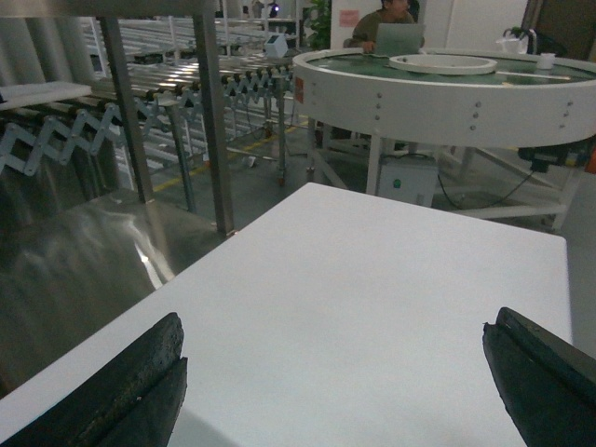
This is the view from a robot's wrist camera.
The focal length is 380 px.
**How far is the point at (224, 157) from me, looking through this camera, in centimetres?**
107.3cm

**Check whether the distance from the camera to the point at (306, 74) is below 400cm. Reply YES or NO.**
YES

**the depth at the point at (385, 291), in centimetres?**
52.0cm

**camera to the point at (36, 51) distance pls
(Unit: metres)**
1.733m

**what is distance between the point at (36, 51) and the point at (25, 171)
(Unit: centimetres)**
89.3cm

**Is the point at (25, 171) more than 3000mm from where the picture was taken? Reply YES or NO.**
NO

